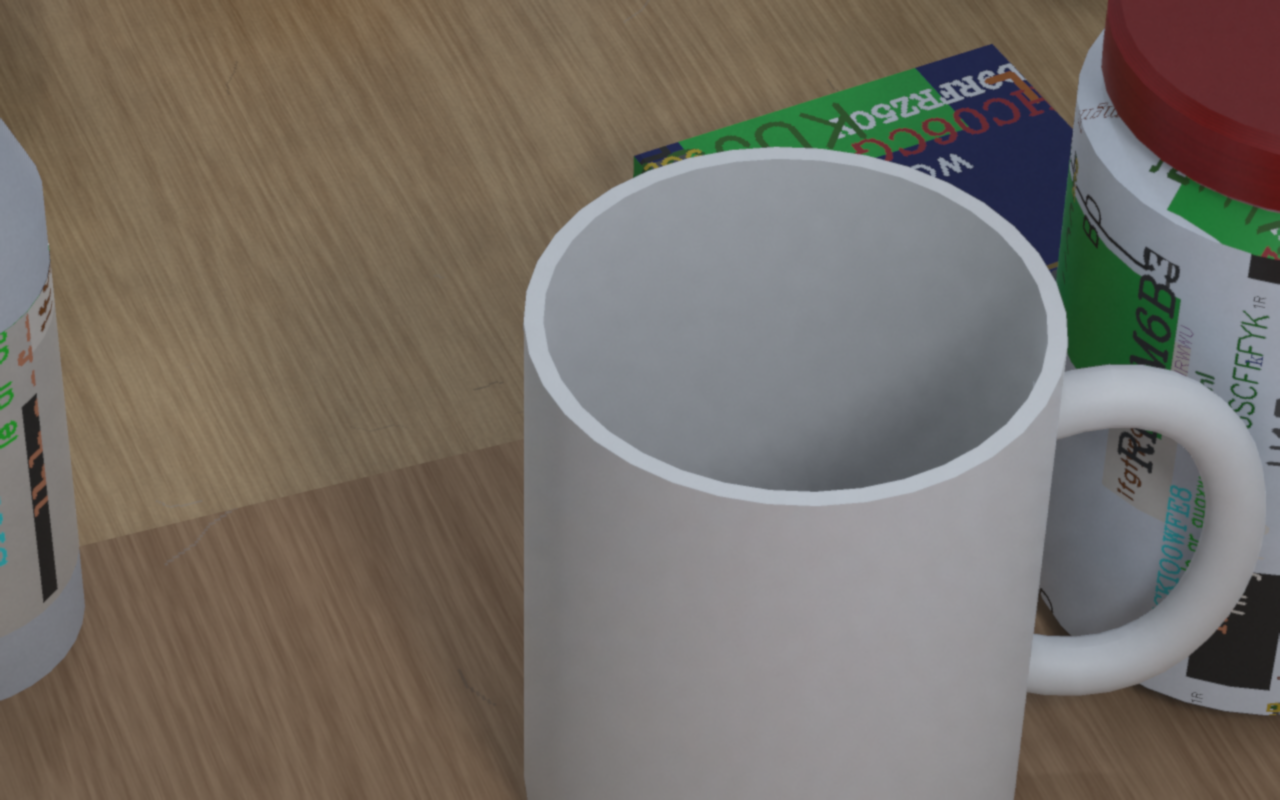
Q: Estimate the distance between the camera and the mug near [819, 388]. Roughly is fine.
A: The camera is 70 centimetres from the mug near [819, 388].
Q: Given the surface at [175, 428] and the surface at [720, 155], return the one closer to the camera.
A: The surface at [720, 155] is in front.
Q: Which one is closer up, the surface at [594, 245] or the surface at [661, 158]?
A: The surface at [594, 245], I think.
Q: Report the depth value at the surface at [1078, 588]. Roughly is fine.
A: About 71 centimetres from the camera.
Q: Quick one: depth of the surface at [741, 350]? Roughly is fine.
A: Approximately 69 centimetres.
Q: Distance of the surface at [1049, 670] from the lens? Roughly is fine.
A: Its depth is about 69 centimetres.
